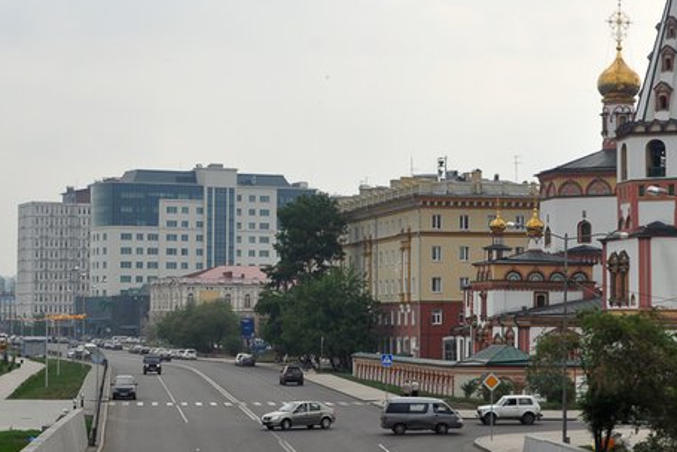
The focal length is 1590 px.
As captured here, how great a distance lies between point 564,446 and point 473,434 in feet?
58.8

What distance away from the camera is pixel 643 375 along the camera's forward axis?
51.7m

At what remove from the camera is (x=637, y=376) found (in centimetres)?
5174

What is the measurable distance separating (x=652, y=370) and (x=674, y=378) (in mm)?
740

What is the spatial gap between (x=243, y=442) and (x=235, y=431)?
5.46 metres

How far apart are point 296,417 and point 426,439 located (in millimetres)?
6474

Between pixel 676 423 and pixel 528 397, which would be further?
pixel 528 397

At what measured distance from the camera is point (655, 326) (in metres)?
53.3

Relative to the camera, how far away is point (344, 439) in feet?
210

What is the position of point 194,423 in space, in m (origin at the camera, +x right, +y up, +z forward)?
(-6.55, -8.94, 72.40)

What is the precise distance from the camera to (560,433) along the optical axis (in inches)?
2696

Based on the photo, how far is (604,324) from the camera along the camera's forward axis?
52.3 m

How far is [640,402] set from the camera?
2042 inches

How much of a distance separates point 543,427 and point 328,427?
406 inches

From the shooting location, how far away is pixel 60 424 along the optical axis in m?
49.6

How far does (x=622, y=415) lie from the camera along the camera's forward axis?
174 feet

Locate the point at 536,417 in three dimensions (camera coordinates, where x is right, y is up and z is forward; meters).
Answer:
(9.37, -9.05, 75.92)

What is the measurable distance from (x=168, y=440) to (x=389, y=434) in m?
9.93

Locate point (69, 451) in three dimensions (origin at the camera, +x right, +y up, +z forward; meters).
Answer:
(-8.29, -6.93, 49.05)
